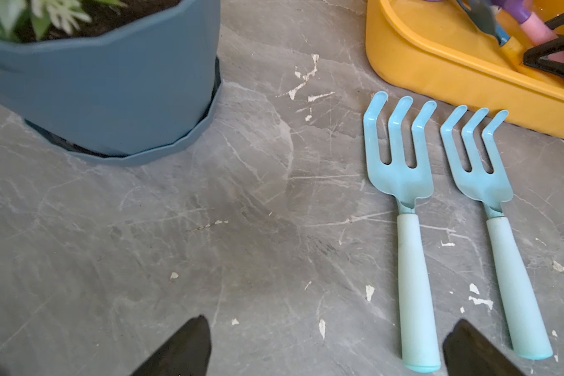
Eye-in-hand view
Does the blue hand rake @ (403, 181) appear on the left or right relative to the tool tip?

right

Tell me whether the jaws would still fall short of the blue hand rake @ (403, 181) once pushed 10 cm along their axis. Return a boolean.

true

